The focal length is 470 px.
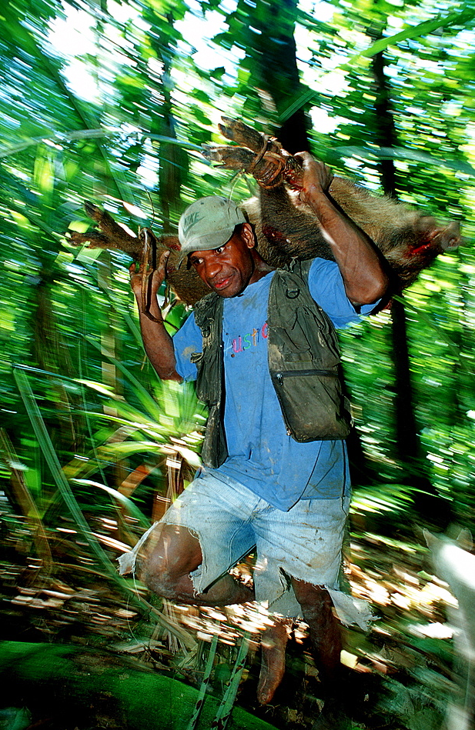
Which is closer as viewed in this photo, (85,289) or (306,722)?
(306,722)

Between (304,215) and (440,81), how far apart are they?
6.71 ft

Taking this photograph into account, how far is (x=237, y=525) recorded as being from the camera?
212cm

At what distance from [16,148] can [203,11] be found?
167cm

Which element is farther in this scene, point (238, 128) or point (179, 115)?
point (179, 115)

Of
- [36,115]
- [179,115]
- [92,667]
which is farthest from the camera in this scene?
[179,115]

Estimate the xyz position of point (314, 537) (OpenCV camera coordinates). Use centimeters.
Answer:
(32, 73, 200)

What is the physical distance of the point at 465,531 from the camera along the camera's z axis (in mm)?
3659

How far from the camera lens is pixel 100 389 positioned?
8.77ft

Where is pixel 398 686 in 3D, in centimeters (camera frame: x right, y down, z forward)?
(77, 153, 225)

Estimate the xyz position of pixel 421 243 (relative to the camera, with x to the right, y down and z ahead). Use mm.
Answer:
(905, -599, 2330)

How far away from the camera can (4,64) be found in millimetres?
2474

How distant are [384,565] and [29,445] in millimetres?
2551

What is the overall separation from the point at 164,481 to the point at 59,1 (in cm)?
265

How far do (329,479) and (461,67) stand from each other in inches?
128

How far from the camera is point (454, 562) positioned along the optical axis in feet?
8.68

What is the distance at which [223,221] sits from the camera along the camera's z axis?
6.72 feet

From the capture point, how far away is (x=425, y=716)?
6.75ft

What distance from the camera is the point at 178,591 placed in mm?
2108

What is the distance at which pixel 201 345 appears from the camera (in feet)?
7.86

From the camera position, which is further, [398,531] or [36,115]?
[398,531]

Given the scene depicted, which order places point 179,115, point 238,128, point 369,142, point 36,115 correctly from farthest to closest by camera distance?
1. point 369,142
2. point 179,115
3. point 36,115
4. point 238,128

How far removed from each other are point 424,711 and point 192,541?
4.17 ft
